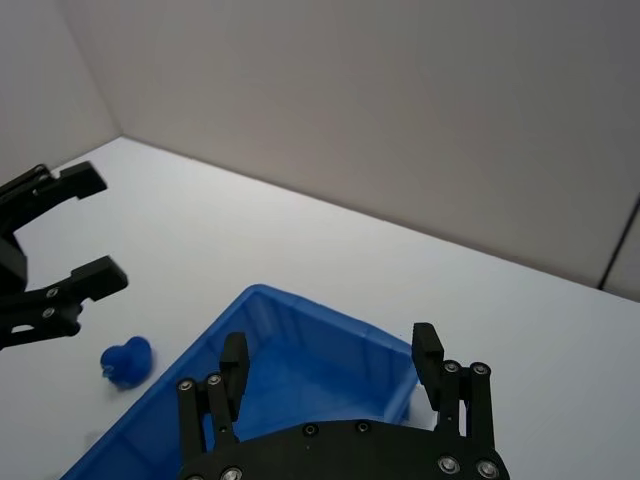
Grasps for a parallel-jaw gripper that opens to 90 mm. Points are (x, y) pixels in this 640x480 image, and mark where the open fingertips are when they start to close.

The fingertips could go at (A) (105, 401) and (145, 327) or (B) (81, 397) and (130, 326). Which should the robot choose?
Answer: A

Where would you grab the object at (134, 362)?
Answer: [[108, 394], [147, 333]]

